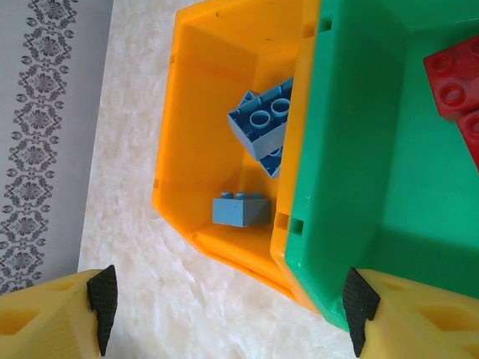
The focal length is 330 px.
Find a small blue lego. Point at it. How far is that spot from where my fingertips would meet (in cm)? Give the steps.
Where the fingertips would meet: pixel (229, 285), depth ≈ 9.3 cm
Small blue lego: pixel (242, 209), depth ≈ 23.5 cm
Ahead = object depth - fingertip depth = 23.5 - 9.3 = 14.2 cm
Right of the fingertips ≈ 1.0 cm
Down from the fingertips ≈ -0.1 cm
Total distance = √(ahead² + right² + down²) = √(14.2² + 1.0² + (-0.1)²) = 14.2 cm
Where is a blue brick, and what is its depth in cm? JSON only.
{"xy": [257, 123], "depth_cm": 21.0}
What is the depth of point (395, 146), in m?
0.191
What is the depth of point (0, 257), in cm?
53.0
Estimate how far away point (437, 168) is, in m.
0.175
